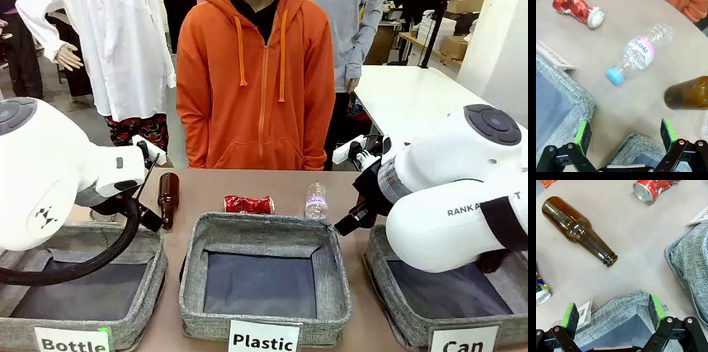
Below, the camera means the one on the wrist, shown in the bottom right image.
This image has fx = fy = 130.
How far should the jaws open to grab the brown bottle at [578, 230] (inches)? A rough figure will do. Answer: 2 inches
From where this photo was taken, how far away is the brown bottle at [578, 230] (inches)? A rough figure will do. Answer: 9 inches
